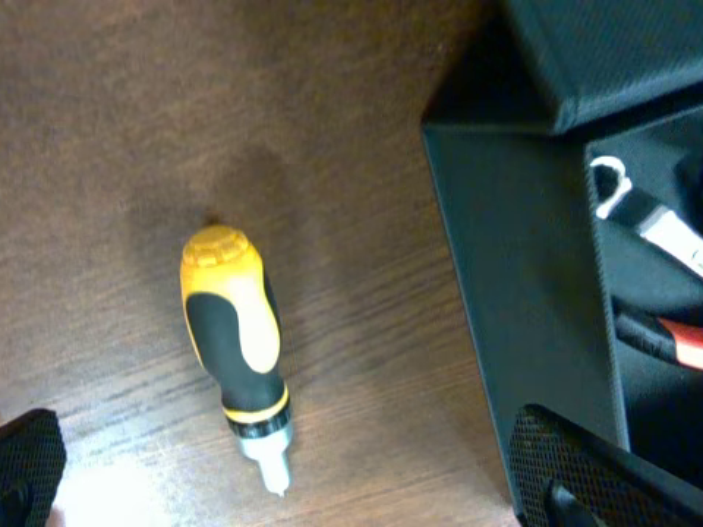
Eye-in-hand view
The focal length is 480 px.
Q: will need to grip the yellow-and-black screwdriver handle, how wide is it
(A) 47 mm (B) 28 mm (C) 131 mm (D) 78 mm
A: (B)
Q: What is the depth value of the yellow-and-black screwdriver handle?
(A) 685 mm (B) 67 mm (C) 145 mm (D) 316 mm
A: (C)
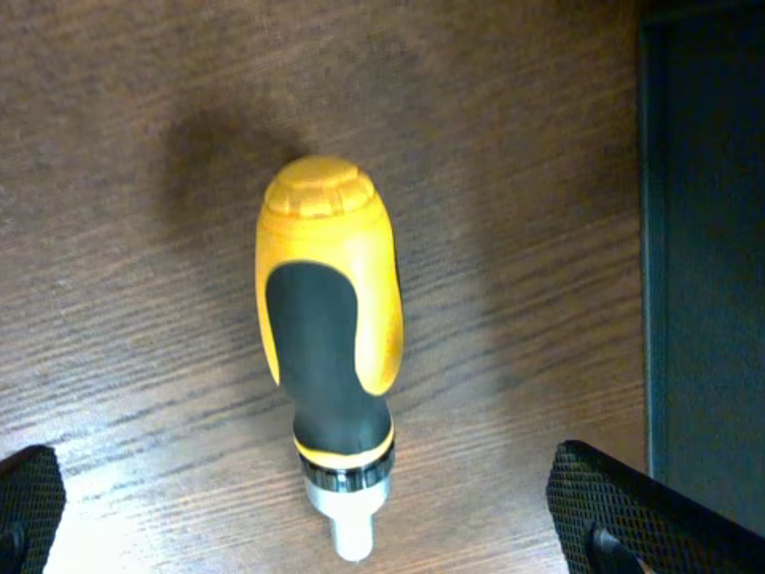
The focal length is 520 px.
Q: What is the depth value of the yellow-and-black screwdriver handle?
(A) 95 mm (B) 203 mm
A: (A)
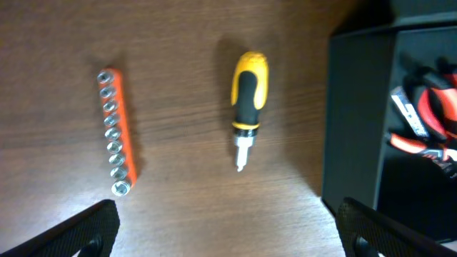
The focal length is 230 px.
Q: What is the depth value of the orange socket rail?
(A) 224 mm (B) 337 mm
A: (A)
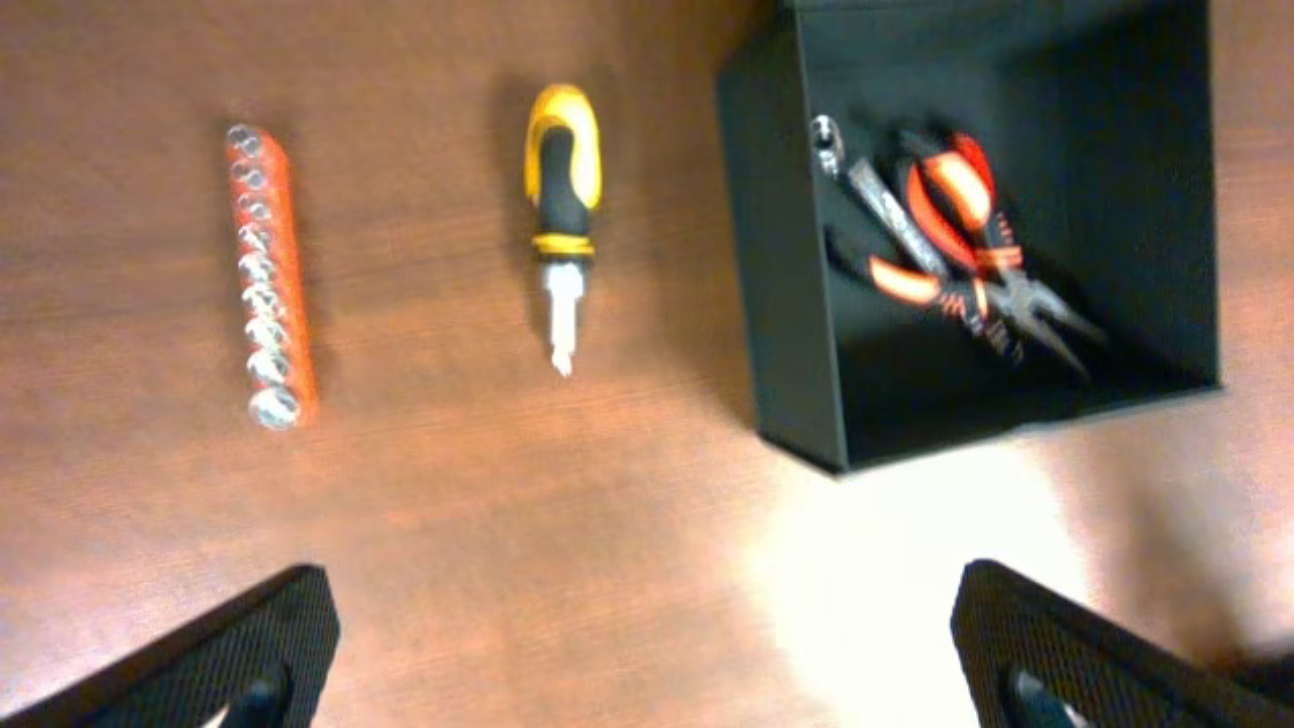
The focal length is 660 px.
Q: What is the depth value of the orange socket rail?
(A) 109 mm (B) 69 mm (C) 171 mm (D) 269 mm
A: (D)
